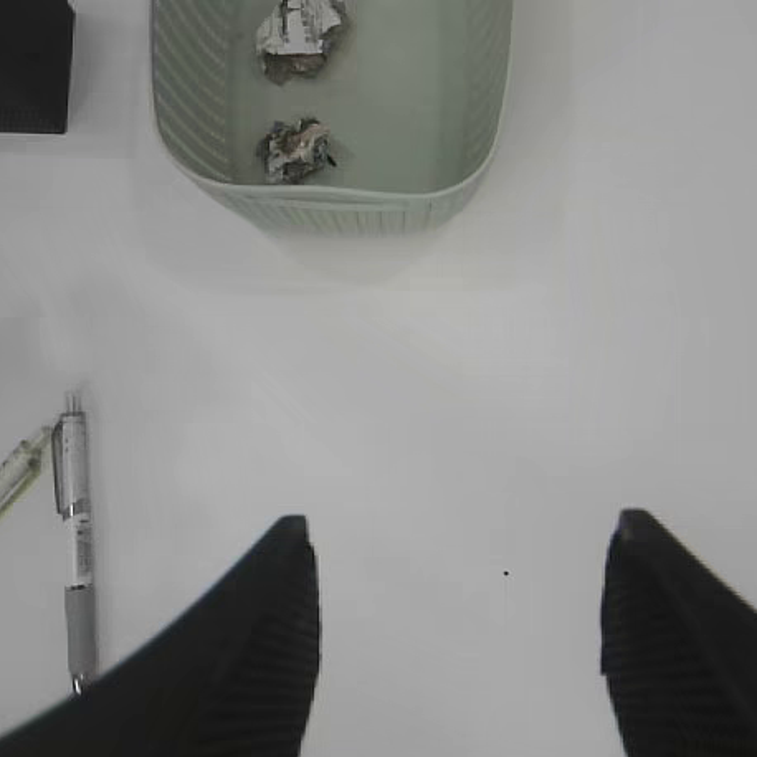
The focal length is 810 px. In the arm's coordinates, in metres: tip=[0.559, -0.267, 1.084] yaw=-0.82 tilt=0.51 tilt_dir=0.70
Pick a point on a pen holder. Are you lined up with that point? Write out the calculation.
Pen holder: at (2, 50)
Where the gripper would land: (429, 459)
Offset right in the picture: about -0.195 m
Offset up in the picture: about 0.190 m
Picture right, in the arm's axes = (cos(yaw), sin(yaw)) = (cos(-0.82), sin(-0.82)) = (0.682, -0.731)
Picture up, in the arm's axes = (-sin(yaw), cos(yaw)) = (0.731, 0.682)
Move = offset right * picture right + offset up * picture up = -0.195 * (0.682, -0.731) + 0.190 * (0.731, 0.682) = (0.006, 0.272) m
New position = tip + move = (0.559, -0.267) + (0.006, 0.272) = (0.565, 0.005) m
Length of the move = sqrt(0.006^2 + 0.272^2) = 0.272 m
Lined up (within 0.02 m)? 0.272 >= 0.02, so no
